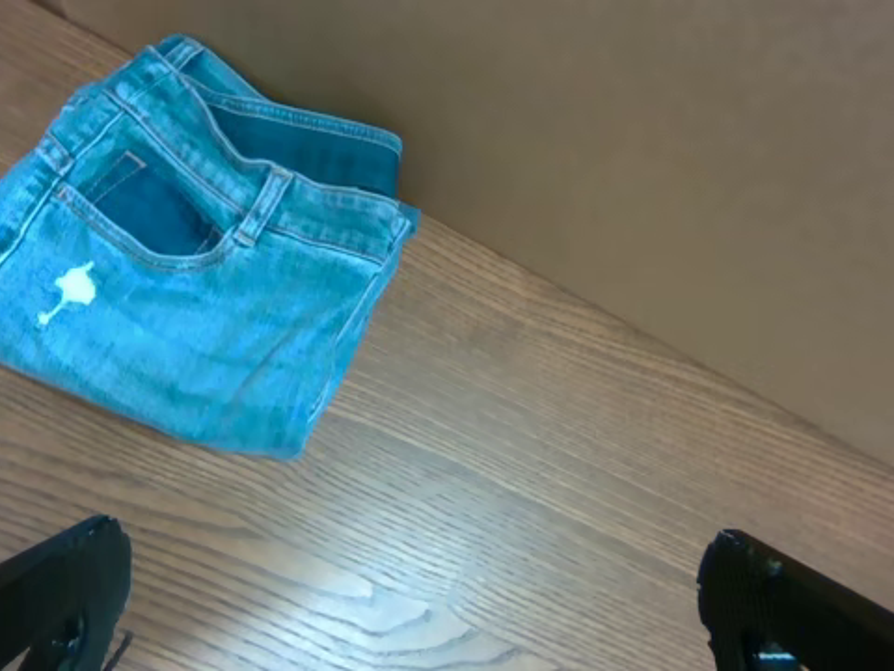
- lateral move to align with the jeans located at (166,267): left: 14.3 cm
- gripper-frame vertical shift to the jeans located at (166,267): down: 4.3 cm
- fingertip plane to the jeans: 25.3 cm
